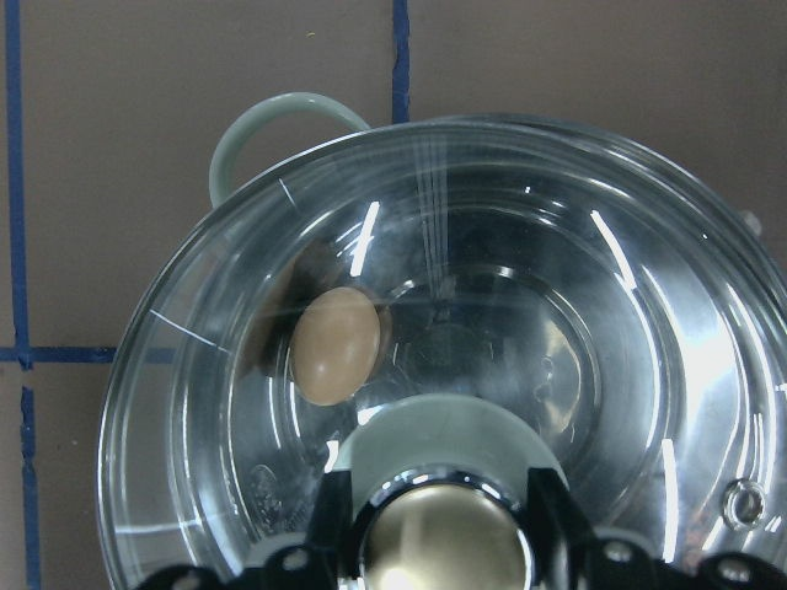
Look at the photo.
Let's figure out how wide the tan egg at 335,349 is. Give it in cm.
4.1
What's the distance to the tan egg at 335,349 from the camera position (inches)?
10.5
